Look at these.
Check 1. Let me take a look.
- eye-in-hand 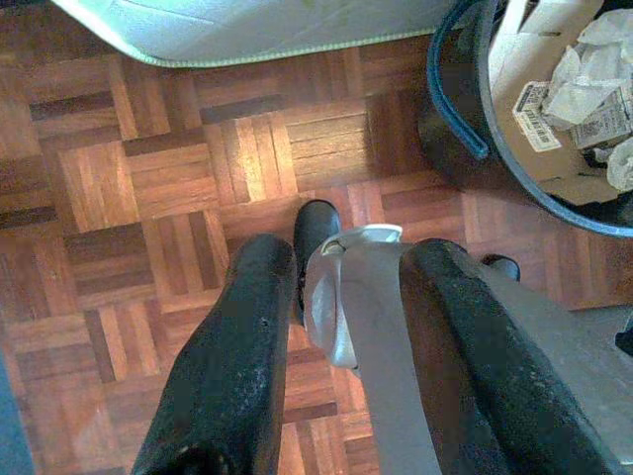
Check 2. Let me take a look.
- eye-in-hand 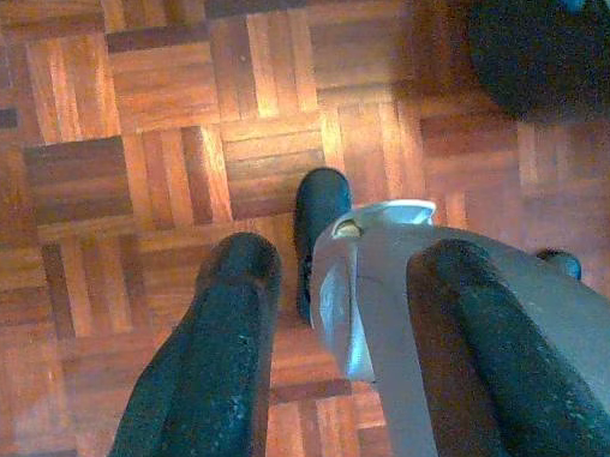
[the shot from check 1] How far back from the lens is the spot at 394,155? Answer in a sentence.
Its depth is about 24.7 inches.
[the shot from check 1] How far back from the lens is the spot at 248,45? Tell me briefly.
21.1 inches.
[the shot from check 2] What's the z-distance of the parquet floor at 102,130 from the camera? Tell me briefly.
Close to 24.4 inches.
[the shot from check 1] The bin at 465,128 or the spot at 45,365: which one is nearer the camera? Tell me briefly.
Looks like the bin at 465,128.
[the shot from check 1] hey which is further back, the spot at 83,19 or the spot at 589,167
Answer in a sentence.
The spot at 589,167 sits farther back.
